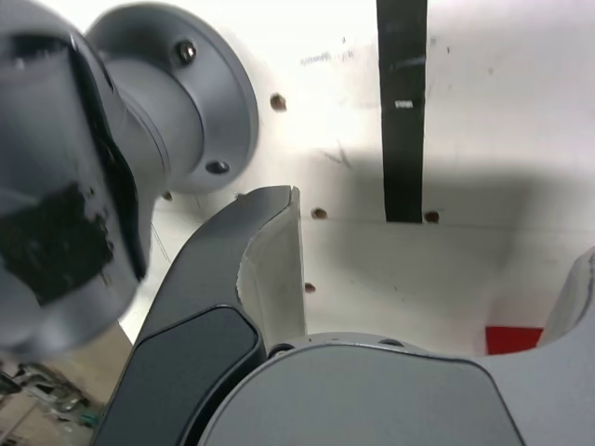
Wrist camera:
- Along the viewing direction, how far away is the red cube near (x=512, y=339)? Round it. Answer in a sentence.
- The camera sees the red cube near (x=512, y=339) at a depth of 22 centimeters.
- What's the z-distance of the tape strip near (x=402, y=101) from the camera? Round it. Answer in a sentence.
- The estimated depth of the tape strip near (x=402, y=101) from the camera is 17 centimeters.
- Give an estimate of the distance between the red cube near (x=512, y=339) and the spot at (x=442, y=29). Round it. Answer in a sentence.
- Measured in 3D, the distance from the red cube near (x=512, y=339) to the spot at (x=442, y=29) is 19 centimeters.
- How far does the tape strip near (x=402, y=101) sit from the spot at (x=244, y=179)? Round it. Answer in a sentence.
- In the real scene, the spot at (x=244, y=179) and the tape strip near (x=402, y=101) are separated by 10 centimeters, point to point.
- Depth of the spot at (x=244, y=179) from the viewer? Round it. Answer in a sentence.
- The camera sees the spot at (x=244, y=179) at a depth of 22 centimeters.
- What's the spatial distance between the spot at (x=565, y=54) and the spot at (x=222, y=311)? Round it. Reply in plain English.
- Straight-line distance, the spot at (x=565, y=54) to the spot at (x=222, y=311): 16 centimeters.
